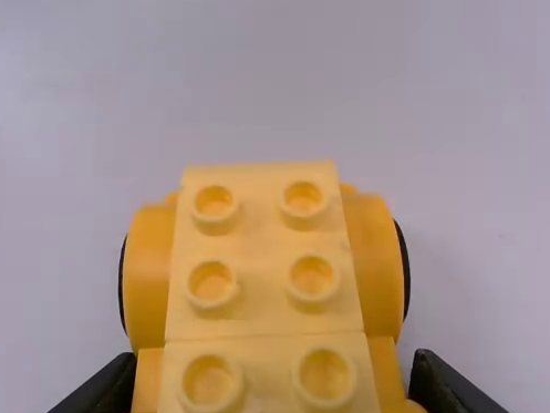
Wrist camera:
For this photo, is the point at (479,13) or the car at pixel (269,280) closer to the camera?
(A) the point at (479,13) (B) the car at pixel (269,280)
(B)

I wonder if the point at (249,337) is further away from the camera than the point at (423,229).
(A) No (B) Yes
(A)

Find the depth of the point at (275,277).
(A) 7 centimeters (B) 4 centimeters
(A)

So how far is the point at (502,79) from the car at pixel (269,280)?
(A) 6 centimeters (B) 9 centimeters (C) 14 centimeters
(C)

How far does the camera sit from the point at (47,181)?
(A) 14 centimeters (B) 8 centimeters (C) 25 centimeters
(A)

Work out how far the point at (502,79) is from the camera's viewpoint.
(A) 16 centimeters (B) 9 centimeters (C) 5 centimeters
(A)

Would you say the point at (497,19) lies more than 30 centimeters from where the camera is?
(A) No (B) Yes
(A)

